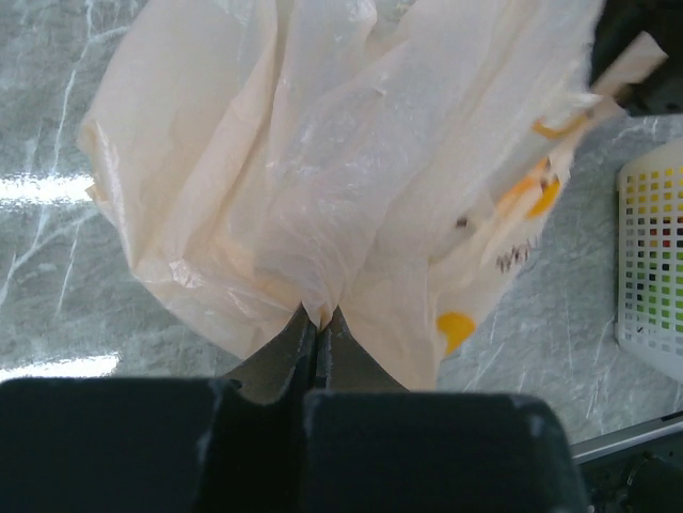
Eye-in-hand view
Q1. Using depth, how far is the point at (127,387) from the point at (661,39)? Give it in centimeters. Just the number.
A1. 23.9

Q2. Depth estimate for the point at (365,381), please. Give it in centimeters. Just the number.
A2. 7.9

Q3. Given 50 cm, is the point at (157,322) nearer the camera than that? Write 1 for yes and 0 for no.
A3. 1

